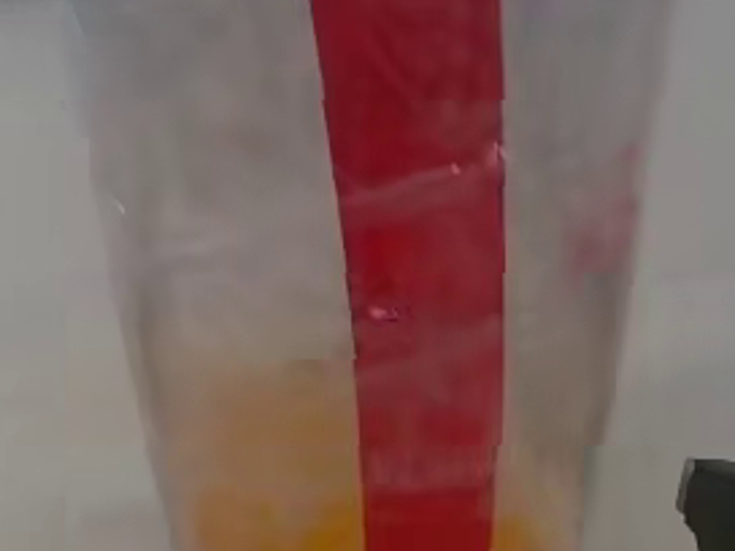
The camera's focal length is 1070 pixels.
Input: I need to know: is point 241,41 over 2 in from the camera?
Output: Yep.
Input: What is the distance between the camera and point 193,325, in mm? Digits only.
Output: 92
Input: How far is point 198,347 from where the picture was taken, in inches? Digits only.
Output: 3.7
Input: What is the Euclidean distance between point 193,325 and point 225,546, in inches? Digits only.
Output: 0.9
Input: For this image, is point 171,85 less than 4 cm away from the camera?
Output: Nope.
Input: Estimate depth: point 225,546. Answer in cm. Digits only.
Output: 10.2
